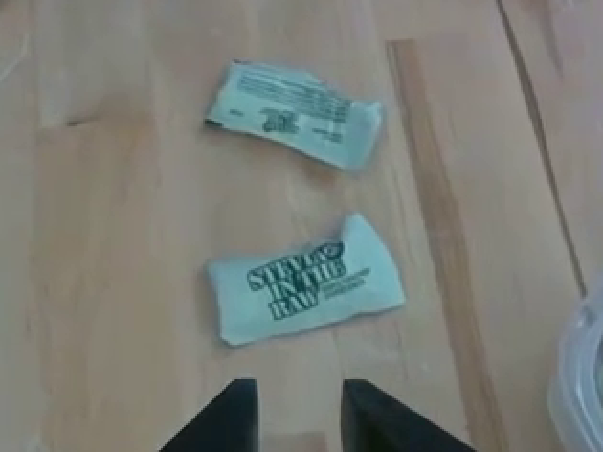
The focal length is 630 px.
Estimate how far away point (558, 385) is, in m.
0.190
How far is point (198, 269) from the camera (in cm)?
21.2
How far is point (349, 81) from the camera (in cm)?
22.5
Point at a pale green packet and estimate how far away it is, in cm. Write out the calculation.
Location: (276, 102)
Edges: (223, 86), (375, 137)
Apparent size = sqrt((375 - 223)^2 + (137 - 86)^2) = 160 px
True size ≈ 5.8 cm
Depth = focal length * true size / apparent size = 630 * 5.8 / 160 = 22.8 cm
